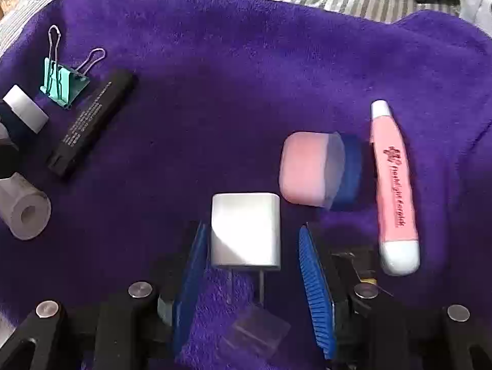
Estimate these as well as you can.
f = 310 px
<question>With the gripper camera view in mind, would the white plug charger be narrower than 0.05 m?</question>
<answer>Yes.</answer>
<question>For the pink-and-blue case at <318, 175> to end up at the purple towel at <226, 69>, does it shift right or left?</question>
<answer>left</answer>
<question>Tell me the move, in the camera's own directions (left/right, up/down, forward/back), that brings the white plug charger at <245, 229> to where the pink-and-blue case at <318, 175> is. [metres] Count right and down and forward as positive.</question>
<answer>(0.030, -0.019, 0.015)</answer>
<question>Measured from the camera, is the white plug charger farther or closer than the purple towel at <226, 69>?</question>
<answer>closer</answer>
